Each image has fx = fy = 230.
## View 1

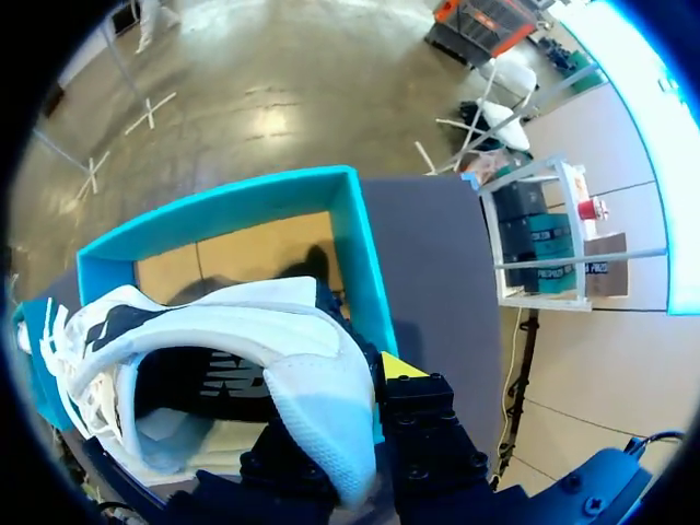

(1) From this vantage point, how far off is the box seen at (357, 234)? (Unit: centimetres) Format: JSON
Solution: {"answer_cm": 23.1}
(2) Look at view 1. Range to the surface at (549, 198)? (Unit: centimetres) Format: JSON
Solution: {"answer_cm": 137.5}
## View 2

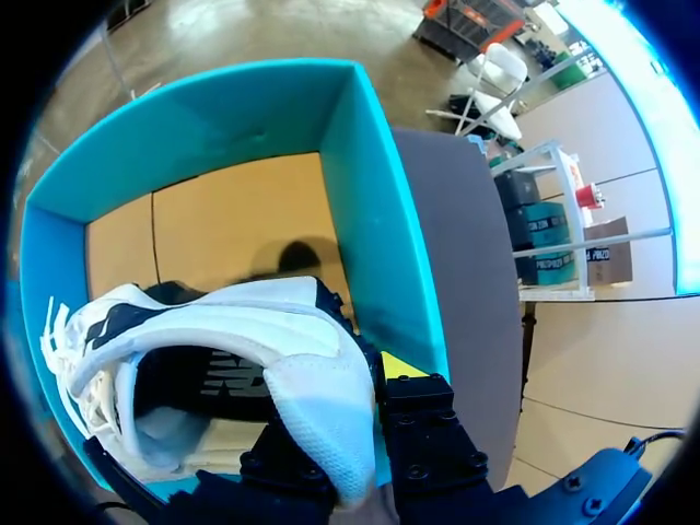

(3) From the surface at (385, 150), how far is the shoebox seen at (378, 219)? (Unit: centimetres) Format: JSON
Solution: {"answer_cm": 4.8}
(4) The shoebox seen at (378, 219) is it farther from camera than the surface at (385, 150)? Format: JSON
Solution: {"answer": true}
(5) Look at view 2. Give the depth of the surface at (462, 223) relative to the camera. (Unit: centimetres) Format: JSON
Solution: {"answer_cm": 32.3}
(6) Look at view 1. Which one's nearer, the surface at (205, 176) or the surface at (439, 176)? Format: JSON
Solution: {"answer": "surface at (439, 176)"}
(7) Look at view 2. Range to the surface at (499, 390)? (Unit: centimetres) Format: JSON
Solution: {"answer_cm": 34.2}
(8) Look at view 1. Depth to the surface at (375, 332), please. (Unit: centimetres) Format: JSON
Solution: {"answer_cm": 24.4}
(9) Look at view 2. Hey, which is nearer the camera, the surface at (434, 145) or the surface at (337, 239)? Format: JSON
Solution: {"answer": "surface at (337, 239)"}
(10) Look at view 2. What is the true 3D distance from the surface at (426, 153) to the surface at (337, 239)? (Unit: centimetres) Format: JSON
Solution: {"answer_cm": 19.9}
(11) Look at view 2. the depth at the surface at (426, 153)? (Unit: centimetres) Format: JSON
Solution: {"answer_cm": 31.0}
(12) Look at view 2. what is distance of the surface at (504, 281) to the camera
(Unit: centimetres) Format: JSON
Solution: {"answer_cm": 35.4}
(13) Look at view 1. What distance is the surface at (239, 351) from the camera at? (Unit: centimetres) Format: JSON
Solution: {"answer_cm": 6.7}
